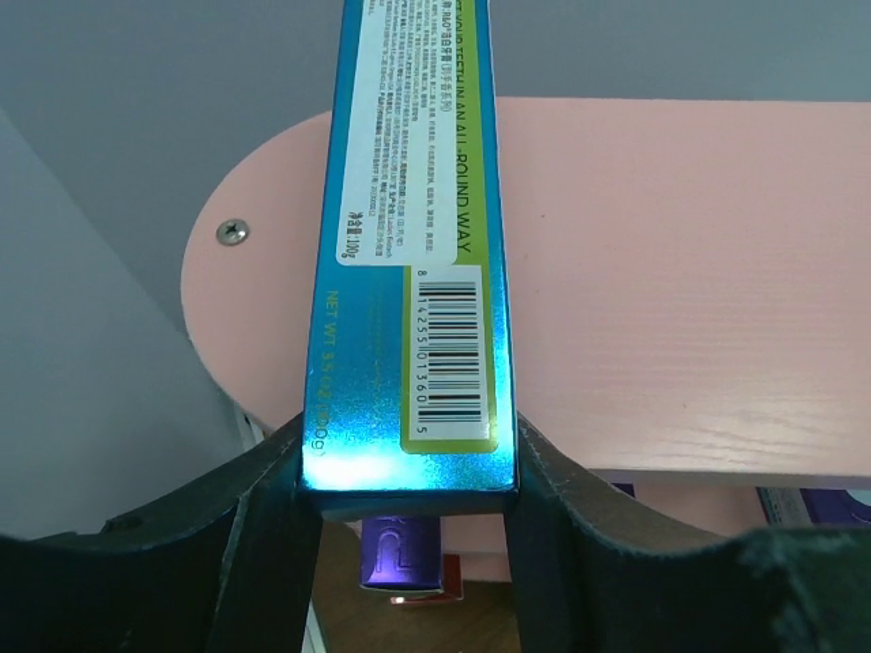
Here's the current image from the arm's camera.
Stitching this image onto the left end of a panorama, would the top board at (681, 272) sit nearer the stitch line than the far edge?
yes

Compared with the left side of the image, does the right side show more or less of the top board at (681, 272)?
more

